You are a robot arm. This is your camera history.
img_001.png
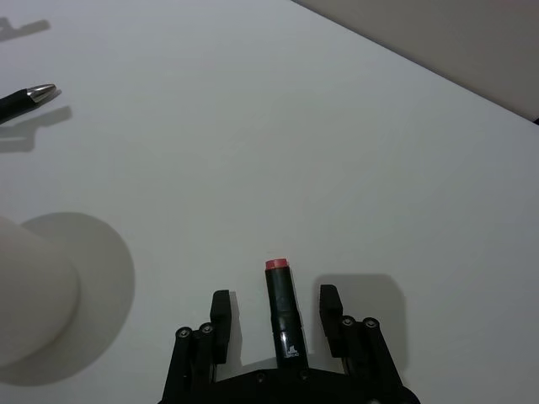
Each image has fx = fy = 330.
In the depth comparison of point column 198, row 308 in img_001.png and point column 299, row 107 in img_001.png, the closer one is point column 198, row 308 in img_001.png.
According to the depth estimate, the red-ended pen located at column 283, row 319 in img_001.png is 16.9 centimetres from the camera.
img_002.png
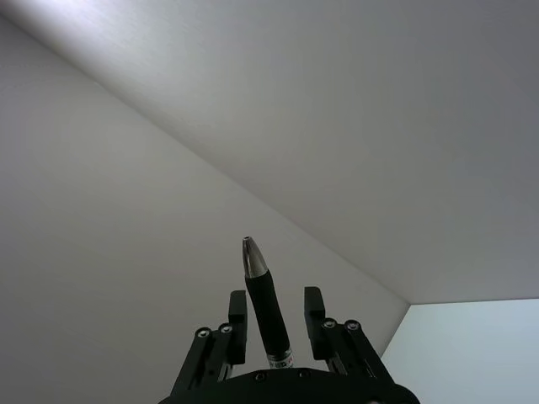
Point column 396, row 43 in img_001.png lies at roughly 24.5 centimetres from the camera.
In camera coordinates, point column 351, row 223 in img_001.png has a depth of 21.0 centimetres.
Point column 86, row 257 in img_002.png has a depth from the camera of 81.9 centimetres.
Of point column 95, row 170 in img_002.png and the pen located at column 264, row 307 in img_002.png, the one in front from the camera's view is the pen located at column 264, row 307 in img_002.png.
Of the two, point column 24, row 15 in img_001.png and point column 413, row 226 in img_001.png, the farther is point column 24, row 15 in img_001.png.
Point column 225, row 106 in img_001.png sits 23.7 centimetres from the camera.
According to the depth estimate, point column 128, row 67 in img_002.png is 74.7 centimetres from the camera.
